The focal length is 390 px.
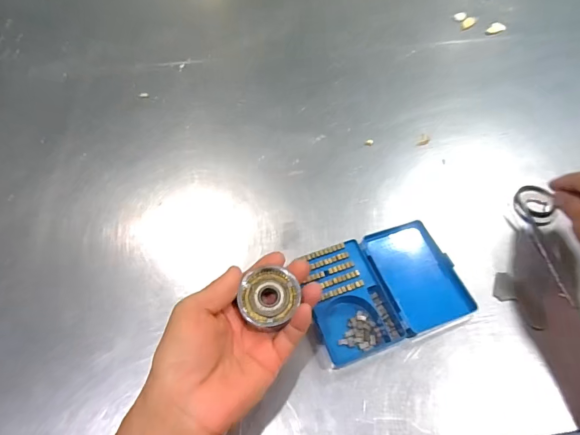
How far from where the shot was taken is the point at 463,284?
369 millimetres

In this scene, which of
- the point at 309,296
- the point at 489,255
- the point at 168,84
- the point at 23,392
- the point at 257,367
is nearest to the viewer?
the point at 257,367

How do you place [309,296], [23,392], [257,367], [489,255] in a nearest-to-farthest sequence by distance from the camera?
[257,367] < [309,296] < [23,392] < [489,255]

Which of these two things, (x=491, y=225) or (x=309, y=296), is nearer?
(x=309, y=296)

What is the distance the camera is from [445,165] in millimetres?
459

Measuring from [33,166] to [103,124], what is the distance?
9.6 cm

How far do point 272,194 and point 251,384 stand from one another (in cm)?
22.6

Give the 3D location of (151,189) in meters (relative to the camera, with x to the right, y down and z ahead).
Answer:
(-0.157, -0.032, 0.443)

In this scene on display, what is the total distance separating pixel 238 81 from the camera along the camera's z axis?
54.5cm

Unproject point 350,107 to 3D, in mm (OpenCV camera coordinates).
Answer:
(80, -145, 517)

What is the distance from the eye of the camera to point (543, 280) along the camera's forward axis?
1.242 feet

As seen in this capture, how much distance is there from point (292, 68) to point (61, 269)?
15.30 inches

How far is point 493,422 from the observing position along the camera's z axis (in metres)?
0.32

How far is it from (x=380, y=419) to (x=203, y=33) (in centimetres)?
56.3

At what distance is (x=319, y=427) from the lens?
318 millimetres

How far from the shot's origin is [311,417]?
0.32 m

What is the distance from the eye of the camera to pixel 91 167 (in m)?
0.46

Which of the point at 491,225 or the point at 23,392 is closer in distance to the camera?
the point at 23,392

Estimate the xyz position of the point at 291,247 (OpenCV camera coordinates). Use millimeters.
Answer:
(2, 31, 406)

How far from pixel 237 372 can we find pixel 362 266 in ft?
0.52

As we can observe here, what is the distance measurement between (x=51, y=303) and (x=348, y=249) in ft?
0.97

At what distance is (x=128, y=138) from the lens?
1.607 ft

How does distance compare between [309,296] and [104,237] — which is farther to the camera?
[104,237]
